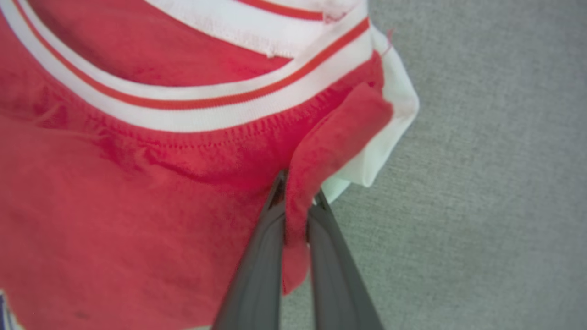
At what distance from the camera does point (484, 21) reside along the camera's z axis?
9.6cm

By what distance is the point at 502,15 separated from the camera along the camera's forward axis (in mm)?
99

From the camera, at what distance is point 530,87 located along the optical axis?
0.102 meters
